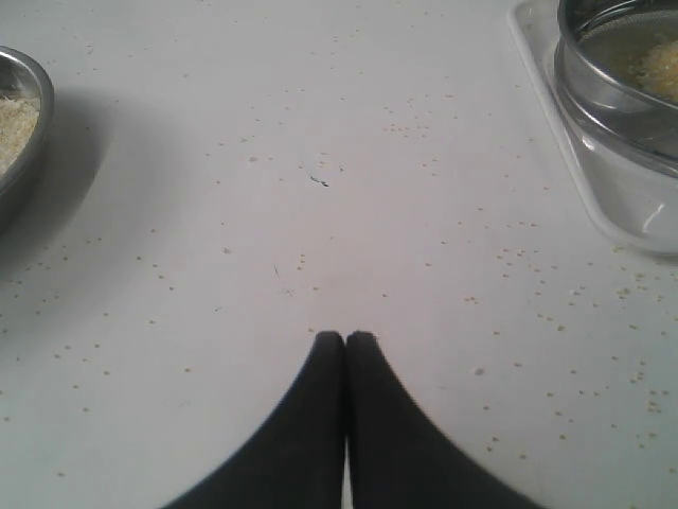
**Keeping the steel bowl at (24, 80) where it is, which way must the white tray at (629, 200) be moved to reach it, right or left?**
left

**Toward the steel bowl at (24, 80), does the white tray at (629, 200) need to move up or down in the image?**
up

